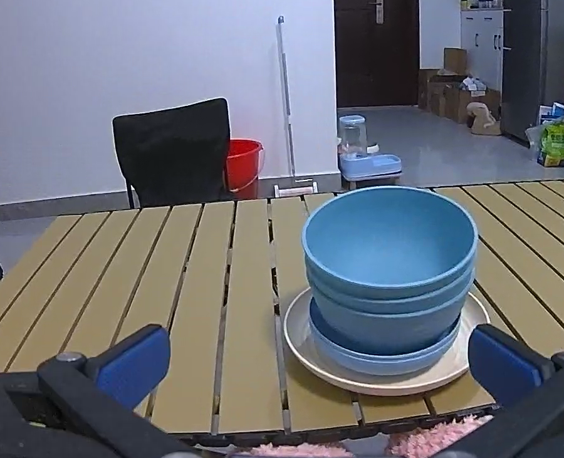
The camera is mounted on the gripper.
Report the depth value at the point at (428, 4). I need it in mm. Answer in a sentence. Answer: The camera sees the point at (428, 4) at a depth of 3960 mm.
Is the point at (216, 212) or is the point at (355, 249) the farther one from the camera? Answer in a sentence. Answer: Of the two, the point at (216, 212) and the point at (355, 249), the farther is the point at (216, 212).
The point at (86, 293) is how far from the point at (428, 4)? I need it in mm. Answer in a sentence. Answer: The point at (428, 4) and the point at (86, 293) are 4383 mm apart.
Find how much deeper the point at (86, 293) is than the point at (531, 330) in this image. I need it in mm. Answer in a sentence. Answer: Relative to the camera, the point at (86, 293) is deeper than the point at (531, 330) by 144 mm.
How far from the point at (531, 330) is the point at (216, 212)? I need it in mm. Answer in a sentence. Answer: The direct distance between the point at (216, 212) and the point at (531, 330) works out to 536 mm.
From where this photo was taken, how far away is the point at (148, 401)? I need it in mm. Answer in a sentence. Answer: The camera is separated from the point at (148, 401) by 385 mm.
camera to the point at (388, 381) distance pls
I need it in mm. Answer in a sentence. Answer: From the viewpoint of this photo, the point at (388, 381) is 375 mm away.
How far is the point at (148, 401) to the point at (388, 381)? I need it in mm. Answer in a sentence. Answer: From the point at (148, 401) to the point at (388, 381) it is 211 mm.
